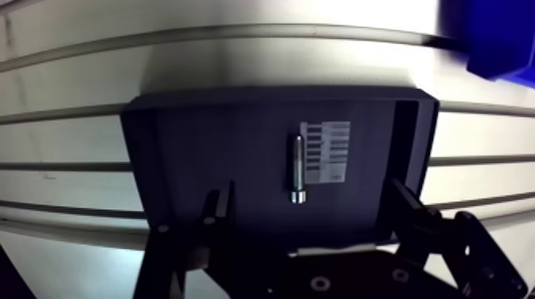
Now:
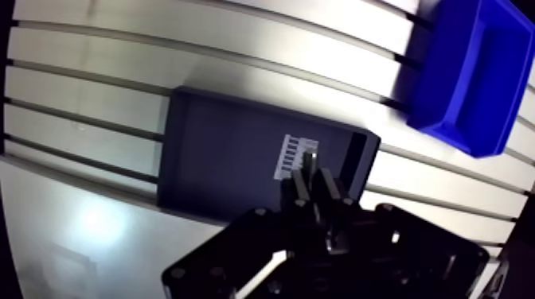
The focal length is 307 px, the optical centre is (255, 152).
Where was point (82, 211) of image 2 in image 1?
[88, 264]
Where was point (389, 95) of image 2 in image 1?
[434, 31]
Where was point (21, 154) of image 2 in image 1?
[12, 216]
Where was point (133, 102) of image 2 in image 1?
[92, 132]
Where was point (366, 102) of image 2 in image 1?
[404, 49]
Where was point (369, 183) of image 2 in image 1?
[432, 158]
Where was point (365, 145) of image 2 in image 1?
[418, 115]
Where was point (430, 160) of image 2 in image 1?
[498, 107]
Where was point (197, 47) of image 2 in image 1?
[143, 36]
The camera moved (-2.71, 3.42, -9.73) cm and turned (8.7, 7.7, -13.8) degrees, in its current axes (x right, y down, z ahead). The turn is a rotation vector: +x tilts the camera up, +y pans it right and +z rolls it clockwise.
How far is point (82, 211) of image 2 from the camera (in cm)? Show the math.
Match in image 1: (88, 264)
Lens distortion: too large to triangulate
Depth by eye ≈ 32.7 cm
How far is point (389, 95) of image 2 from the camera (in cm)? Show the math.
Match in image 1: (434, 31)
Lens distortion: too large to triangulate
Depth by eye ≈ 30.5 cm
